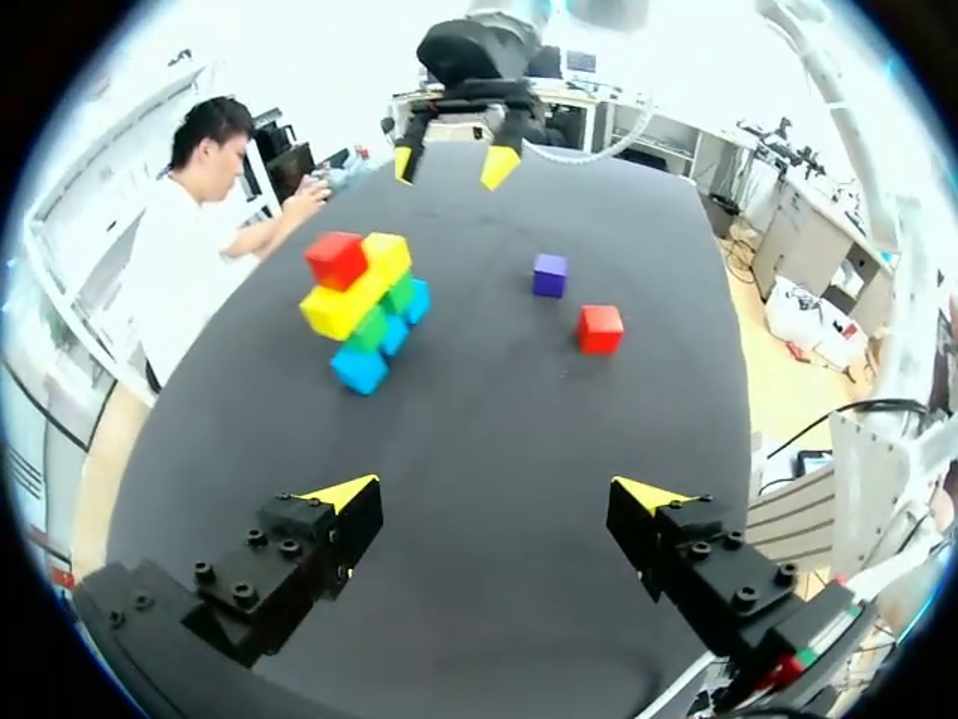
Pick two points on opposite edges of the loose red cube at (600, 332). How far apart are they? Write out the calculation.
Real size ~ 4.1 cm
Opposite edges: (600, 306), (600, 354)
Size in the image = 354 - 306 = 48 px
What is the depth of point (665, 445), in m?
0.21
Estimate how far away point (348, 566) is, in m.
0.07
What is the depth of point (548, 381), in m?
0.25
